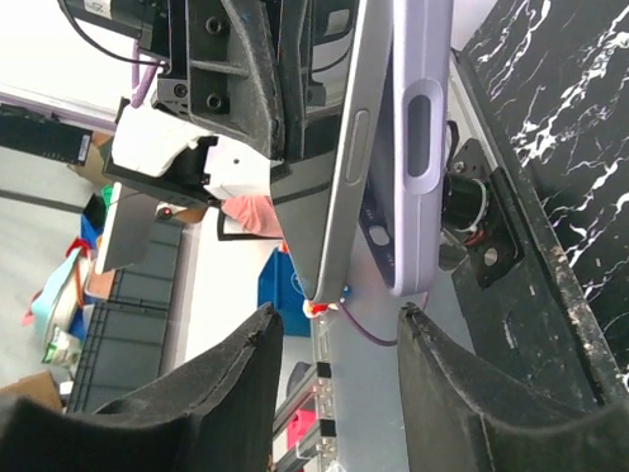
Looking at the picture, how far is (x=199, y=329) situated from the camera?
8.178ft

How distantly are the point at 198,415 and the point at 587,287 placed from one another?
0.43 meters

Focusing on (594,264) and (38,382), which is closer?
(594,264)

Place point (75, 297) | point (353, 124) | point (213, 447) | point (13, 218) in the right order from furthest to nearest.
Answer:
1. point (13, 218)
2. point (75, 297)
3. point (353, 124)
4. point (213, 447)

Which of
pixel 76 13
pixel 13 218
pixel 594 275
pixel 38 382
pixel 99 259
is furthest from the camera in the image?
pixel 13 218

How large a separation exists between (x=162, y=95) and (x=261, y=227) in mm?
1360

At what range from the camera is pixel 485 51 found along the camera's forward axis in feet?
2.14

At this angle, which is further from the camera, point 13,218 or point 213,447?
point 13,218

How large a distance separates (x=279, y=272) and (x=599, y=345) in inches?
84.96

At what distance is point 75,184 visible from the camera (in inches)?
122.48

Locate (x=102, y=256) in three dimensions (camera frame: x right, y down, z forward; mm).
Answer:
(-416, 41, 999)

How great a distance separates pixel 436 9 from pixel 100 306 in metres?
2.51

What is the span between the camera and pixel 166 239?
2752mm

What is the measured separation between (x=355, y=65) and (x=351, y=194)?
2.8 centimetres

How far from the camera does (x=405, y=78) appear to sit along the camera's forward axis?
0.317 ft

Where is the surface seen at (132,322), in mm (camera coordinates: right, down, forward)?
(-847, 406, 2361)

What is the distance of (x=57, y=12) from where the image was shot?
700 millimetres

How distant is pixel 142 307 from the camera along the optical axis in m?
2.43

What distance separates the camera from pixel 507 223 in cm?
53.0

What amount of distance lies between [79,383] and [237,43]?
2237 mm

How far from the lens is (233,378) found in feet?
0.29

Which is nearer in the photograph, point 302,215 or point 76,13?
point 302,215

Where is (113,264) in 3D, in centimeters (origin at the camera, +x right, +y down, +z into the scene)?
(-40.7, 5.8, 103.0)
